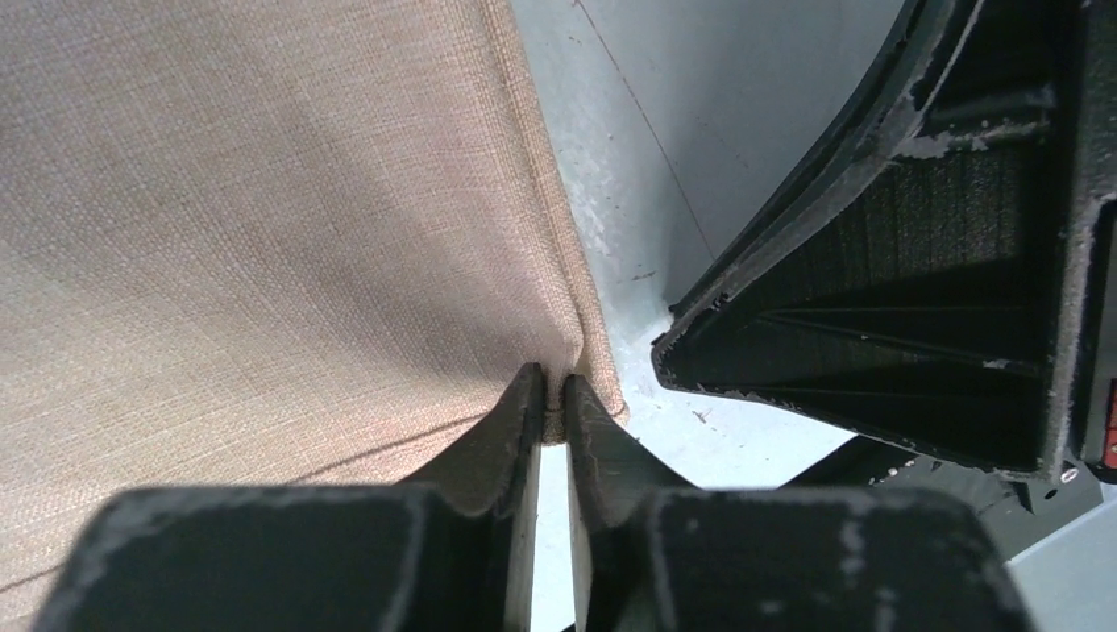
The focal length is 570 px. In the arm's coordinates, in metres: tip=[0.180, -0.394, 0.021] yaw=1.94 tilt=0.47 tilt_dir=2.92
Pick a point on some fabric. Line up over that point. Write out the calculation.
Fabric: at (293, 263)
Where the gripper would land: (548, 370)
Error right in the image: about -0.058 m
Error up in the image: about 0.039 m
Image right, in the arm's axes = (cos(yaw), sin(yaw)) = (cos(1.94), sin(1.94)) = (-0.361, 0.933)
Image up, in the arm's axes = (-sin(yaw), cos(yaw)) = (-0.933, -0.361)
Move = error right * image right + error up * image up = -0.058 * (-0.361, 0.933) + 0.039 * (-0.933, -0.361) = (-0.015, -0.068) m
New position = tip + move = (0.180, -0.394) + (-0.015, -0.068) = (0.165, -0.462) m
Distance to move = sqrt((-0.015)^2 + (-0.068)^2) = 0.070 m
Lined up before moving (within 0.02 m)? 0.070 >= 0.02, so no
